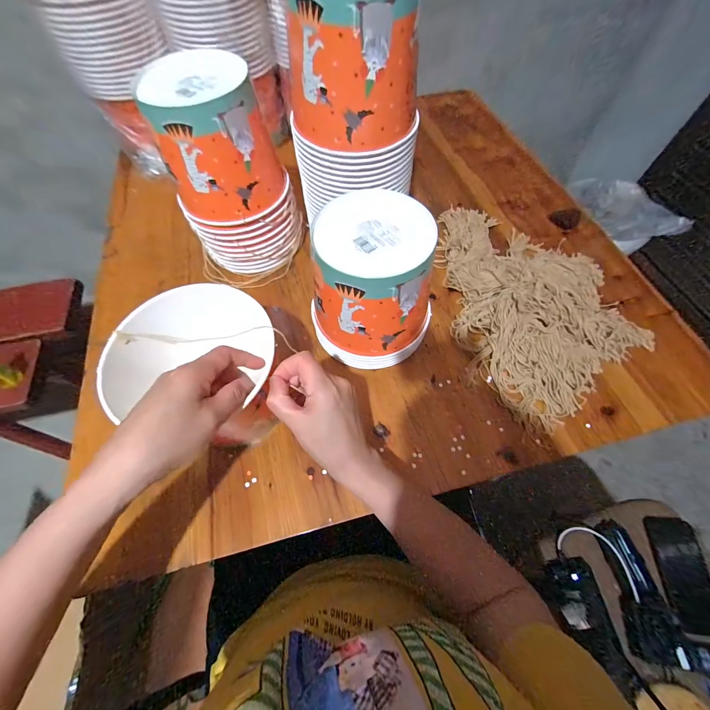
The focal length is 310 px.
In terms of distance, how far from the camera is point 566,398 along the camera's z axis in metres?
0.394

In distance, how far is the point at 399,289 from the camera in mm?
308

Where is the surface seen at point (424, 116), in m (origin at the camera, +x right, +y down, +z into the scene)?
(0.159, -0.547, 0.710)

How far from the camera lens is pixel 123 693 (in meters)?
0.336

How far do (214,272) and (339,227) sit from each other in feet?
0.916

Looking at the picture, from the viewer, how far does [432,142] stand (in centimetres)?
67.7

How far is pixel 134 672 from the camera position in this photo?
1.144 feet

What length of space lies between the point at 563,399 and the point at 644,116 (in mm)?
920

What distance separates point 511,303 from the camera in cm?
41.5

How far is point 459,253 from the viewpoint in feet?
1.604

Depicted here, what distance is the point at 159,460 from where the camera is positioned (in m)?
0.207

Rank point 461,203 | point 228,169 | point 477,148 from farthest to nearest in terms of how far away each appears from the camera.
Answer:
1. point 477,148
2. point 461,203
3. point 228,169

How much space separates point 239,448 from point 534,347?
40.4cm

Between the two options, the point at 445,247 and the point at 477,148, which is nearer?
the point at 445,247

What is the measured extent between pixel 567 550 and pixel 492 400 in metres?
0.400

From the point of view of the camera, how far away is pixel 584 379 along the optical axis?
400 millimetres

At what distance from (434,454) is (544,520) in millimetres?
390

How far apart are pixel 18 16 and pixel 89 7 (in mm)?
255

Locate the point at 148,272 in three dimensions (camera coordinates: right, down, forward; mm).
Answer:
(-335, -134, 506)

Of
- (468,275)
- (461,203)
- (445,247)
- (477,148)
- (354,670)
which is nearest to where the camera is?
(354,670)

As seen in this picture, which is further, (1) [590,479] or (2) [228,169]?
(1) [590,479]

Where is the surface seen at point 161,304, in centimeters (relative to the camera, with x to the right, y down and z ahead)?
(-20.0, -5.2, 32.2)

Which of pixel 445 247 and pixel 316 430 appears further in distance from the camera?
pixel 445 247
